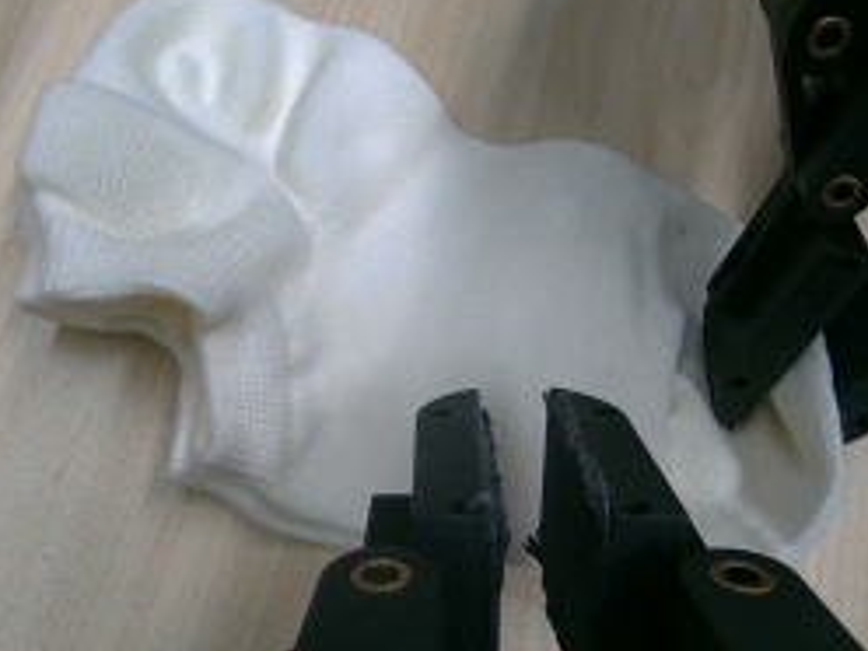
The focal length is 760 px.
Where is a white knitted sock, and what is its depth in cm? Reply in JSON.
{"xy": [407, 313], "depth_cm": 12.3}
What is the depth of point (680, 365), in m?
0.13
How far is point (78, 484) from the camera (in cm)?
12.9
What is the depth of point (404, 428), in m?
0.12
